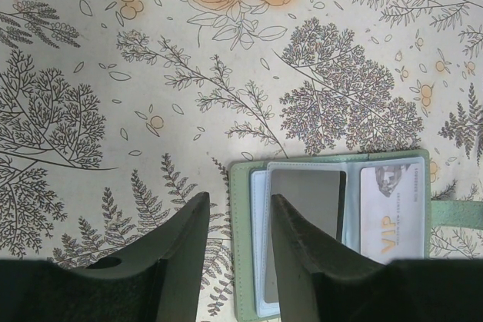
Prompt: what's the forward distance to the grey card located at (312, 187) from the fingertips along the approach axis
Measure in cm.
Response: Roughly 4.1 centimeters.

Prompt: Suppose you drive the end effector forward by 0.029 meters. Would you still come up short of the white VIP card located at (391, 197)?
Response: Yep.

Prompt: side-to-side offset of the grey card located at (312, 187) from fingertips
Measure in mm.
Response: Right by 45 millimeters.

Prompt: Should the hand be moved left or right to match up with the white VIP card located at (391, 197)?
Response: Right.

